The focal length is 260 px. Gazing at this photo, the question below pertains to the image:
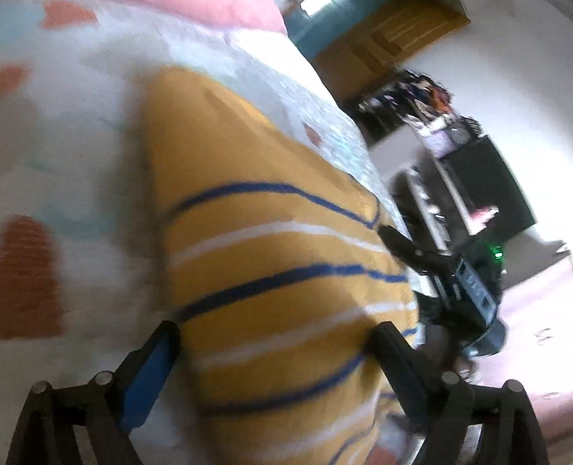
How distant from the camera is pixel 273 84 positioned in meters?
0.348

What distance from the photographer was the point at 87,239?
0.094 metres

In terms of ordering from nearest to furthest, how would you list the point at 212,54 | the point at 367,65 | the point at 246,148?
the point at 246,148 → the point at 212,54 → the point at 367,65

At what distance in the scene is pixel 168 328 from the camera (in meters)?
0.091

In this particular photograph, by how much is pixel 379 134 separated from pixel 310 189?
6.937 feet

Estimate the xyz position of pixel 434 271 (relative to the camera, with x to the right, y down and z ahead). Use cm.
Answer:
(11.9, 2.9, 18.1)

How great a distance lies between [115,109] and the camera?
0.135 metres

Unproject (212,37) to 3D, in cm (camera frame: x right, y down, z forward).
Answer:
(-10.8, -30.2, 29.9)

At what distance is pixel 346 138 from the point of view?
0.472m

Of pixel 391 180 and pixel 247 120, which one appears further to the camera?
pixel 391 180

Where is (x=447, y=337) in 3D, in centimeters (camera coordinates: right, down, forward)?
(14.8, 9.3, 18.8)

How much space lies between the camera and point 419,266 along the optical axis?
7.38 inches

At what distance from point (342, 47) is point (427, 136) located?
5.108 feet

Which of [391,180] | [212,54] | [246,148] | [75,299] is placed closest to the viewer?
[75,299]

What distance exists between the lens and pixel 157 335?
0.085 metres

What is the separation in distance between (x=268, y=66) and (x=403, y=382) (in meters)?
0.468

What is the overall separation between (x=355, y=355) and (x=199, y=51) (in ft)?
1.117

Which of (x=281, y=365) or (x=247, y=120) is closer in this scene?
(x=281, y=365)

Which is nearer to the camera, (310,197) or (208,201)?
(208,201)

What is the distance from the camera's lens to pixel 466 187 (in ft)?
4.792

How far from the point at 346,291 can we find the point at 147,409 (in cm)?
8.8

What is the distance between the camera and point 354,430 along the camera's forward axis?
0.083 meters

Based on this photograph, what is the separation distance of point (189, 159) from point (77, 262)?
6.9 centimetres
